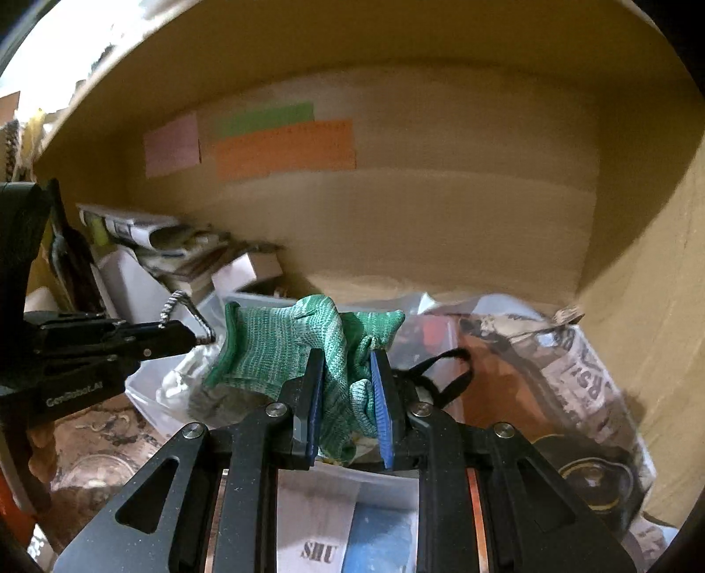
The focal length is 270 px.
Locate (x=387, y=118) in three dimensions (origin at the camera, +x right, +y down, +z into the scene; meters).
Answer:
(0.046, -0.194, 0.259)

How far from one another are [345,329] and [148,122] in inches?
19.89

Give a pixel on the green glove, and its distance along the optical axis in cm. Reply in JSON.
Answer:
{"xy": [287, 348], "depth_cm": 13.4}

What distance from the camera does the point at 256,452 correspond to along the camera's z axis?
0.058 meters

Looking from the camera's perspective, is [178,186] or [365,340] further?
[178,186]

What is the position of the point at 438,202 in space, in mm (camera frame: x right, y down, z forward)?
(107, -104, 293)

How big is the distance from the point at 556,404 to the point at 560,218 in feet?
0.715

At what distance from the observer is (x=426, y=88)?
0.749 ft

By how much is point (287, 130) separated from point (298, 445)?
338mm

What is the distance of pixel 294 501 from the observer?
0.516ft

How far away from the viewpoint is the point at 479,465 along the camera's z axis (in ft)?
0.199

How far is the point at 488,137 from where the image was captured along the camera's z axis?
0.237 metres

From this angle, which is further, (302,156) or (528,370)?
(302,156)

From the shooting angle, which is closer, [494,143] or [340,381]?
[340,381]

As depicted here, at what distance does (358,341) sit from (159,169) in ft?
1.538

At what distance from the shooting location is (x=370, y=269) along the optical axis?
0.358 metres

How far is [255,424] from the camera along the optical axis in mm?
68

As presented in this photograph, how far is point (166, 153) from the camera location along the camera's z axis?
340 mm
